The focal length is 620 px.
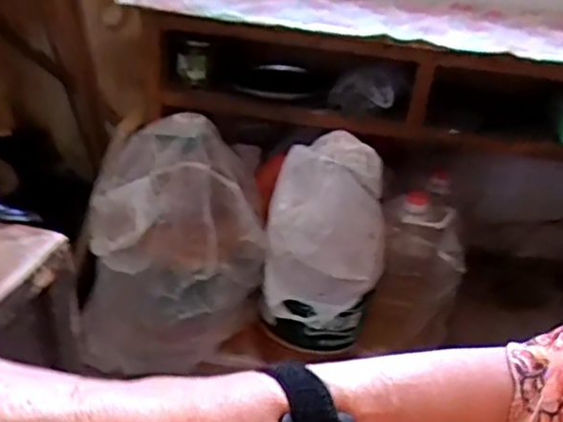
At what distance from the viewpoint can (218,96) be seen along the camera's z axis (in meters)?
1.312

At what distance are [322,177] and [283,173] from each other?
85 mm

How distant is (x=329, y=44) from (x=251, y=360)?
641mm

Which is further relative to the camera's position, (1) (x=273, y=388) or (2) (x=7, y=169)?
(2) (x=7, y=169)

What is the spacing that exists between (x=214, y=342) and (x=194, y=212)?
0.920 feet

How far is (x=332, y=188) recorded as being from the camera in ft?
3.387

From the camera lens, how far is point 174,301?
1.130 metres

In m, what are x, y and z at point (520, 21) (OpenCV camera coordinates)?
(0.562, -0.445, 1.429)

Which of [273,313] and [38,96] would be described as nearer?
[273,313]

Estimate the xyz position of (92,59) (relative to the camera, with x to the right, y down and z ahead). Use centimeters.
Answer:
(-53.0, -42.7, 177.9)

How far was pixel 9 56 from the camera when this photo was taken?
1.790 metres

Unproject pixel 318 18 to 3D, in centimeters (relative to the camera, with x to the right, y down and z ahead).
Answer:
(6.9, -35.7, 115.0)

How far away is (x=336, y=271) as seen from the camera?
1.099 m

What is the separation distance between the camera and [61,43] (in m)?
1.737

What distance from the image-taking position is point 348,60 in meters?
1.158

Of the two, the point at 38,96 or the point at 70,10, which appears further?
the point at 38,96

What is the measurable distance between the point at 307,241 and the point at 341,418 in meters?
0.816

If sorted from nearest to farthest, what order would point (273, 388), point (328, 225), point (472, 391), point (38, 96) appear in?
point (273, 388) → point (472, 391) → point (328, 225) → point (38, 96)

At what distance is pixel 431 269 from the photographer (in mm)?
1216

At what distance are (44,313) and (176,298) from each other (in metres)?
0.413

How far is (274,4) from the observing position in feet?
3.996

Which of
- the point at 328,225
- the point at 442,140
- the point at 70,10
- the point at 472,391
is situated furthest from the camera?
the point at 70,10

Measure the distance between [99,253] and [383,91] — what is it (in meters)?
0.611
